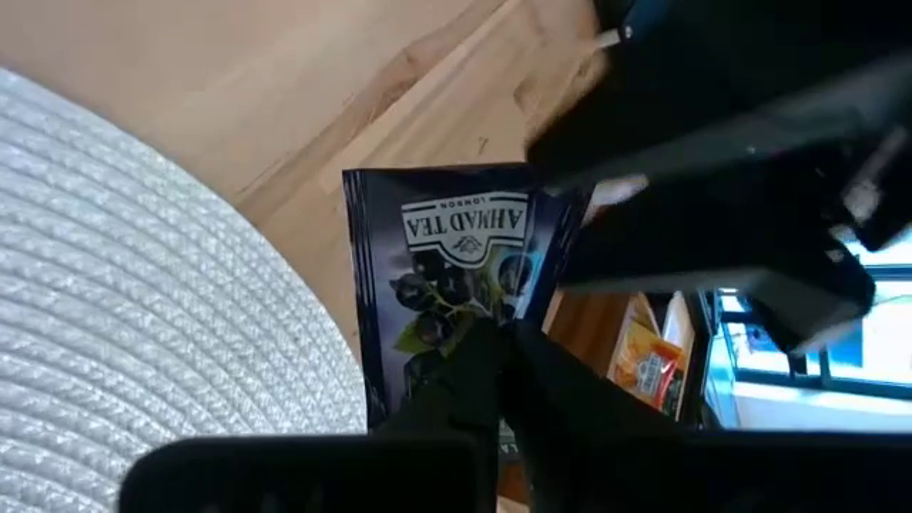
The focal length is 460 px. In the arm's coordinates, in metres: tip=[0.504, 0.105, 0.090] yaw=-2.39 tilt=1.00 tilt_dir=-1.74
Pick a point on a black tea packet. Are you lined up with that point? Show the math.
Black tea packet: at (443, 257)
Spot straight below the gripper: (296, 337)
Offset right in the image: about -0.011 m (as if seen from straight overhead; perspective puts the point's pixel right of the landing spot)
Offset up in the image: about 0.019 m
Image right, in the arm's axes = (cos(yaw), sin(yaw)) = (cos(-2.39), sin(-2.39)) = (-0.731, -0.683)
Image up, in the arm's axes = (-sin(yaw), cos(yaw)) = (0.683, -0.731)
Move = offset right * image right + offset up * image up = -0.011 * (-0.731, -0.683) + 0.019 * (0.683, -0.731) = (0.021, -0.006) m
Goal = tip + move = (0.504, 0.105) + (0.021, -0.006) = (0.525, 0.099) m
Distance to move = sqrt(0.021^2 + (-0.006)^2) = 0.022 m
Lined up (within 0.02 m)? 0.022 >= 0.02, so no
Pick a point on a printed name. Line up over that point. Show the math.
Printed name: at (465, 221)
Spot straight below the gripper: (296, 337)
Offset right in the image: about -0.011 m (as if seen from straight overhead; perspective puts the point's pixel right of the landing spot)
Offset up in the image: about 0.027 m
Image right, in the arm's axes = (cos(yaw), sin(yaw)) = (cos(-2.39), sin(-2.39)) = (-0.731, -0.683)
Image up, in the arm's axes = (-sin(yaw), cos(yaw)) = (0.683, -0.731)
Move = offset right * image right + offset up * image up = -0.011 * (-0.731, -0.683) + 0.027 * (0.683, -0.731) = (0.026, -0.012) m
Goal = tip + move = (0.504, 0.105) + (0.026, -0.012) = (0.530, 0.093) m
Distance to move = sqrt(0.026^2 + (-0.012)^2) = 0.029 m
Lined up before moving (within 0.02 m)? 0.029 >= 0.02, so no
